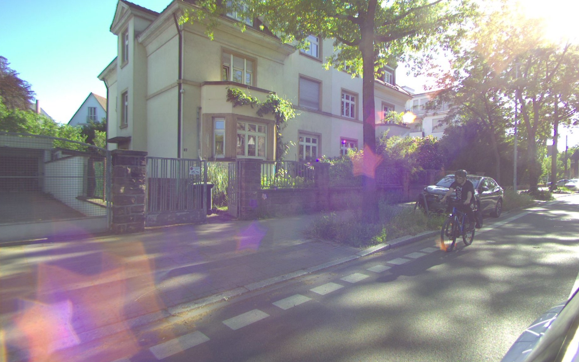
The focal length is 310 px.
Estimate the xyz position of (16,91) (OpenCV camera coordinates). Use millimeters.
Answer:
(-35769, -11302, 40050)

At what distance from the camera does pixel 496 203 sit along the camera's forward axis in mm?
12044

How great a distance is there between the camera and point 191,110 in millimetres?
13289

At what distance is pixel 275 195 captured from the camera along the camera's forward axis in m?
10.0

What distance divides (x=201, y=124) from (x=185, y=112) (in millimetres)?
843

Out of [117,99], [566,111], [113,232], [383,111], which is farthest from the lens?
[566,111]

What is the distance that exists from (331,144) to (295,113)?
3574 mm

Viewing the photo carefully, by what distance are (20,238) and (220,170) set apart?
7.32 m

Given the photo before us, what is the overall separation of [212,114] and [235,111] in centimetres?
102

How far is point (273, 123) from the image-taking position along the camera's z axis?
48.7ft

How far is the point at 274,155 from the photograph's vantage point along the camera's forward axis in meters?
15.5

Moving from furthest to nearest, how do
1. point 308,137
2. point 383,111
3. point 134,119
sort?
point 383,111
point 308,137
point 134,119

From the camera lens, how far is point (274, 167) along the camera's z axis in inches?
604

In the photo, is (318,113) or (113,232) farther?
(318,113)

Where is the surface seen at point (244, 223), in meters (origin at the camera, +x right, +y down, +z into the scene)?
(-1.23, 1.11, 8.46)

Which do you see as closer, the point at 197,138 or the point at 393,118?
the point at 197,138

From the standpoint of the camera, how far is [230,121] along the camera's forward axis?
13.3 meters

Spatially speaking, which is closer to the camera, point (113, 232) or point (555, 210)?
point (113, 232)

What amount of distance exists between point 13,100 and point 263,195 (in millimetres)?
41827

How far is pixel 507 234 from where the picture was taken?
836cm

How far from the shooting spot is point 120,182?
6.88 m

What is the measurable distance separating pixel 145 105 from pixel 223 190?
760 centimetres

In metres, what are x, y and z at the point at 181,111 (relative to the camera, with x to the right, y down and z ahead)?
(-4.59, -2.86, 13.08)
